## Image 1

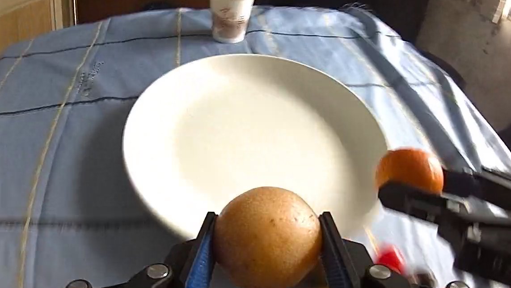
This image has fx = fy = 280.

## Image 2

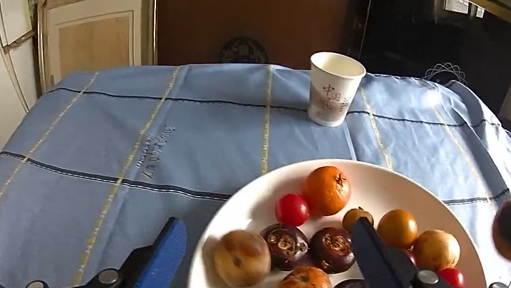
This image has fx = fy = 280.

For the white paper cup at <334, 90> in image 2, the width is 61 mm.
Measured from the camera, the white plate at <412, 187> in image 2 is 255 mm away.
